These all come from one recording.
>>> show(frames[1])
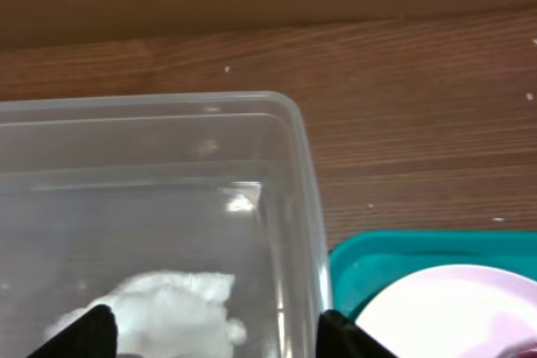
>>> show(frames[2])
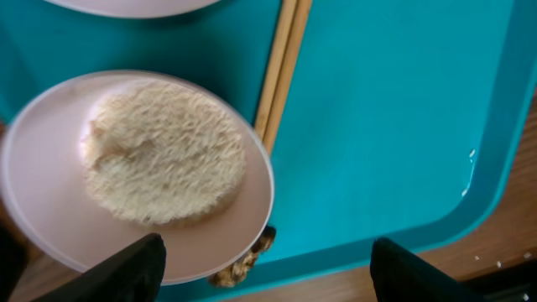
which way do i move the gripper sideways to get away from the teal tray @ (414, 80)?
left

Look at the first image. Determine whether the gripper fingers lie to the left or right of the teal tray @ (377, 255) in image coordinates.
left

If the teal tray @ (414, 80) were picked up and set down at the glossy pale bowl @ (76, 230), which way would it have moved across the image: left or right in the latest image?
left

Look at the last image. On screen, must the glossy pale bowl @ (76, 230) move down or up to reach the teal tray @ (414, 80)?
up

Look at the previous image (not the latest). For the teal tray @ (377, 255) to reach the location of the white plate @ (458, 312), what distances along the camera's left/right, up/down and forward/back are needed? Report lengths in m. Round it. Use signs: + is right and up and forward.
(+0.05, -0.04, -0.02)

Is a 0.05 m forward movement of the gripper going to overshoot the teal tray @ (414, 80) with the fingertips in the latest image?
no

